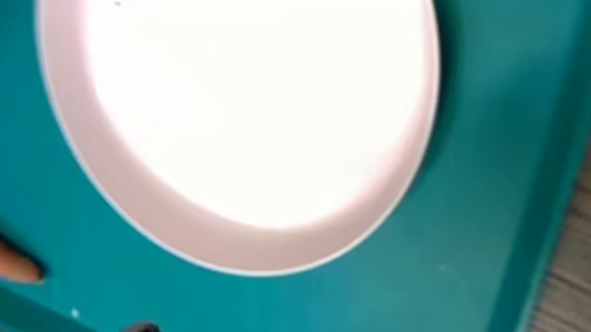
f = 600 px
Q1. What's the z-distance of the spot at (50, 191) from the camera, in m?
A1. 0.349

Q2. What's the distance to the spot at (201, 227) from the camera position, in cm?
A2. 29.2

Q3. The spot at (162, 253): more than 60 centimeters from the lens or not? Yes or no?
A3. no

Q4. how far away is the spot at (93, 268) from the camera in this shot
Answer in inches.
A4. 13.8

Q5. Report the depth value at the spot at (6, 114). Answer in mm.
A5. 349

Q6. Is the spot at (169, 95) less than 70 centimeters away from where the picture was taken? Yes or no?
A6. yes

